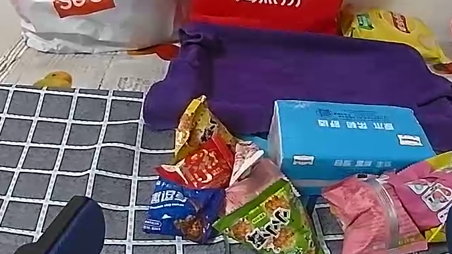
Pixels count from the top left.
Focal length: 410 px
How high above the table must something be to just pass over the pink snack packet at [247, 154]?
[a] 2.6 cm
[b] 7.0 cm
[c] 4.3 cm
[b] 7.0 cm
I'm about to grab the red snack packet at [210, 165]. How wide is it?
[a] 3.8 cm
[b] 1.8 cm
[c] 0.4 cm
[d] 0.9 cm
[a] 3.8 cm
